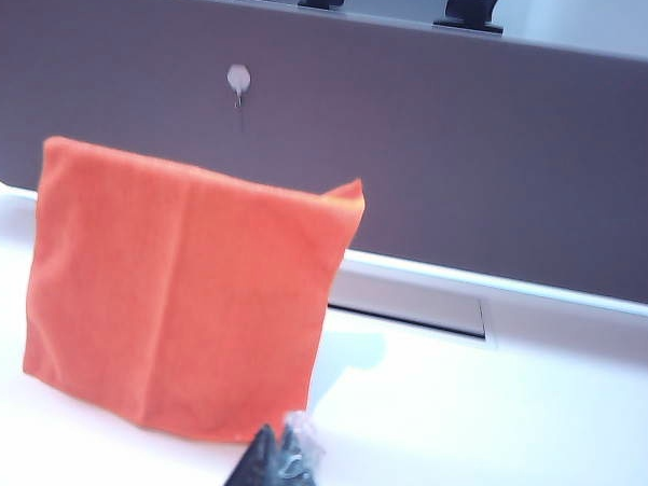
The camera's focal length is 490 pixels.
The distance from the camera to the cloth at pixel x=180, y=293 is 431 millimeters.
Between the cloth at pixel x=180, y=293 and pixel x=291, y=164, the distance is 314 millimeters.
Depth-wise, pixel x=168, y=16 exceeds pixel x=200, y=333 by 192 millimeters.
